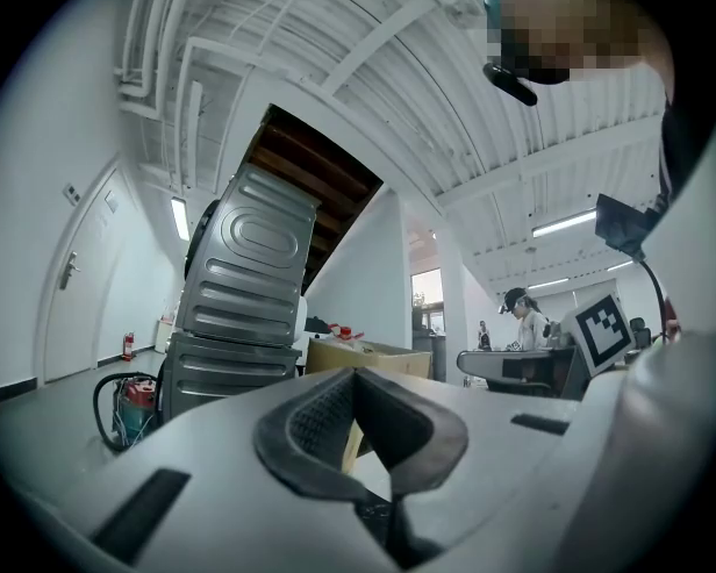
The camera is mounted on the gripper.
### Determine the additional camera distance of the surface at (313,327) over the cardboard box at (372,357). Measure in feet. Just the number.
2.6

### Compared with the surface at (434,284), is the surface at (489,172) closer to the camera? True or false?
true

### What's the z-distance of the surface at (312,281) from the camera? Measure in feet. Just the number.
7.5

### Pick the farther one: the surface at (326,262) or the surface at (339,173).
surface at (326,262)

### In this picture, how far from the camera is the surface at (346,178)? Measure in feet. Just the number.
5.2

